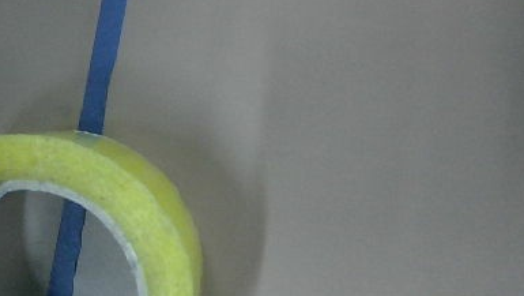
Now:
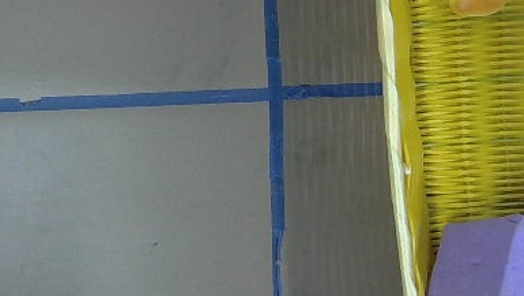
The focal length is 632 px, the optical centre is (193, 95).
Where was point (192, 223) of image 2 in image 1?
out of view
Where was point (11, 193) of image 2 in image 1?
out of view
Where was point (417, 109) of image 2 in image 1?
out of view
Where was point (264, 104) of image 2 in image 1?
out of view
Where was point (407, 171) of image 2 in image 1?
out of view
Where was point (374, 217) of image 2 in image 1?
out of view
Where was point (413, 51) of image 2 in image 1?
out of view
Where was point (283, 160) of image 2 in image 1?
out of view
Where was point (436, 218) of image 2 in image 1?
out of view
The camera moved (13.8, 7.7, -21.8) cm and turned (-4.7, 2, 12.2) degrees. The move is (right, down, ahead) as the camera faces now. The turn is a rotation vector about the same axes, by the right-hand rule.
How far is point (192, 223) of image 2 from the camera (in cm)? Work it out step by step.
In image 1: out of view, so can't triangulate
Depth by eye ≈ 47.3 cm
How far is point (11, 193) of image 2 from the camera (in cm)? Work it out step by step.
In image 1: out of view, so can't triangulate
Depth by eye ≈ 47.6 cm
